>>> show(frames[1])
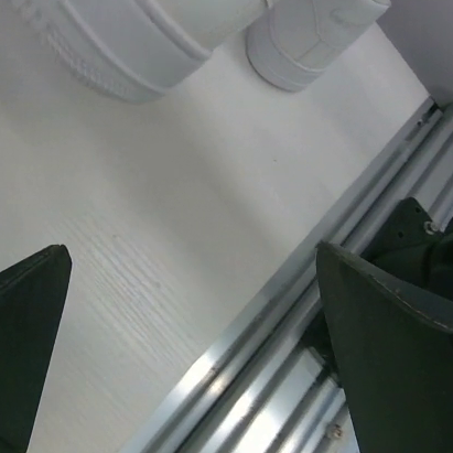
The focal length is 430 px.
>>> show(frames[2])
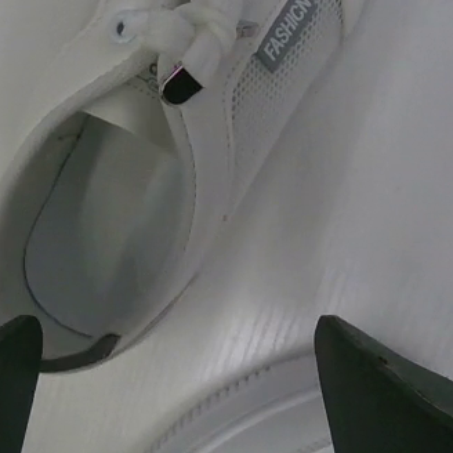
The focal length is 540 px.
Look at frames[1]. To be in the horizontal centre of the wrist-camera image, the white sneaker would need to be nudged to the left.
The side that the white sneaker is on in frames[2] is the left.
